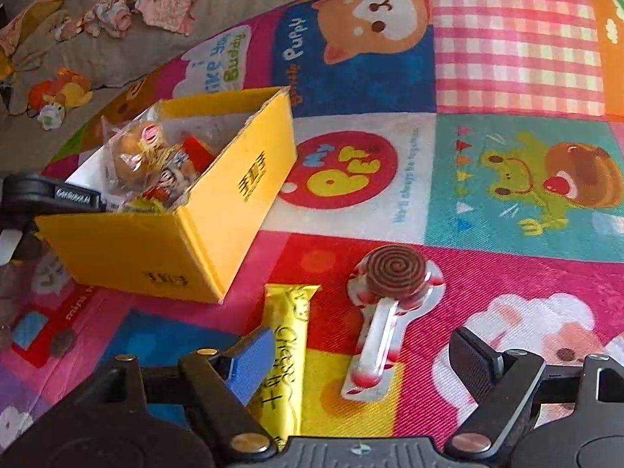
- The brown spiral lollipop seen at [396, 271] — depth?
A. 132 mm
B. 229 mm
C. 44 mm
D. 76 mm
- B
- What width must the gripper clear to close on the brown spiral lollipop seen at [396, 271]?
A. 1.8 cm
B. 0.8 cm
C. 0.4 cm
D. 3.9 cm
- D
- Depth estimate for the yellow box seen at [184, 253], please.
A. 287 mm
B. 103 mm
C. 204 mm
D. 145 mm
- C
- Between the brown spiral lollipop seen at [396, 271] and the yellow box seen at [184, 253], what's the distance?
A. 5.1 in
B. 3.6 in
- A
